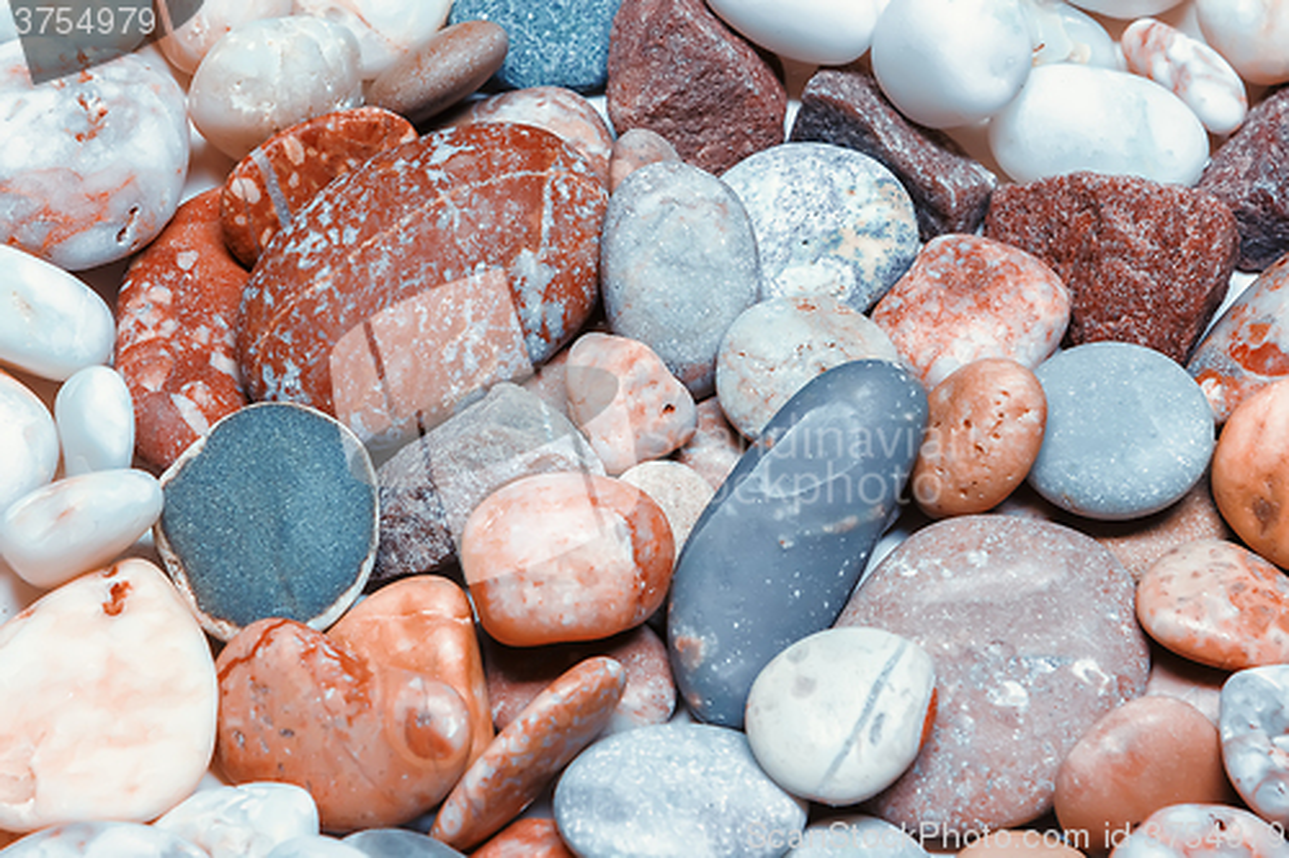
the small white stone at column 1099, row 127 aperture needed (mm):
18
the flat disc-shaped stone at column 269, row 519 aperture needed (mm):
36
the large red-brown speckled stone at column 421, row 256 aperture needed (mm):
41
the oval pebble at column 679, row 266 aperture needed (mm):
27
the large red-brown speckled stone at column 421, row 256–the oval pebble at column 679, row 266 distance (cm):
4.5
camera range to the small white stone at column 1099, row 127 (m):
0.278
